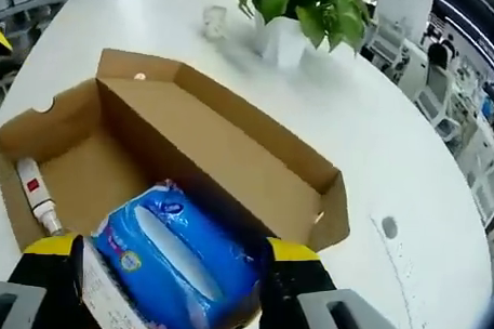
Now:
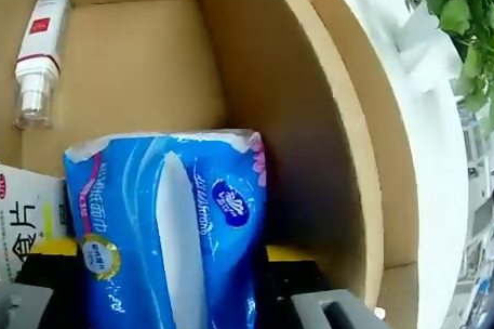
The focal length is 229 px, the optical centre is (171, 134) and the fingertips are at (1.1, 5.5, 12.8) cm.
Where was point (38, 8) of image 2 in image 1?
[22, 174]
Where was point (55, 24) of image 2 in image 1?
[41, 180]
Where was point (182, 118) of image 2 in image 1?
[130, 192]
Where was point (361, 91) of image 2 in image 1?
[228, 114]
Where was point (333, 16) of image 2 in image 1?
[190, 81]
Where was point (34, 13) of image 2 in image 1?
[22, 178]
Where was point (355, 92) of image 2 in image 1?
[224, 118]
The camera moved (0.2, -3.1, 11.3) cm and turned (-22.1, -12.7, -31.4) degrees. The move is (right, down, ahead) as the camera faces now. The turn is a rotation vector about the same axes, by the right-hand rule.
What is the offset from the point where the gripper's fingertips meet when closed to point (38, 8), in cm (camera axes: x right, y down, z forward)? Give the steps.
In image 1: (22, 174)
Lens distortion: significant, but it mostly cancels in the depth
With the camera's turn undone = (22, 174) rotated by (22.1, 12.7, 31.4) degrees = (101, 21)
Parallax in x = 101 - 38 = 63 px
Pixels from centre = 101 - 171 = -70 px
Depth = (focal length × move right - pixels from centre × move ahead) / parallax = (229 × 0.2 - (-70) × 11.3) / 63 = (45.8 - (-791)) / 63 = 836.8 / 63 = 13.3 cm
Right of the camera ≈ -10.1 cm
Down from the camera ≈ -9.6 cm
From the fingertips = (right, down, depth) - fingertips = (-10.1, -9.6, 13.3) - (1.1, 5.5, 12.8) = (-11.2, -15.1, 0.5) cm
Between the fingers? no
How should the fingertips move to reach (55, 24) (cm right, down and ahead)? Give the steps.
In image 1: (41, 180)
Lens distortion: too large to triangulate
Depth ≈ 13.5 cm
Right of the camera ≈ -8.3 cm
Down from the camera ≈ -7.9 cm
From the fingertips = (right, down, depth) - fingertips = (-8.3, -7.9, 13.5) - (1.1, 5.5, 12.8) = (-9.4, -13.4, 0.7) cm
Between the fingers? no
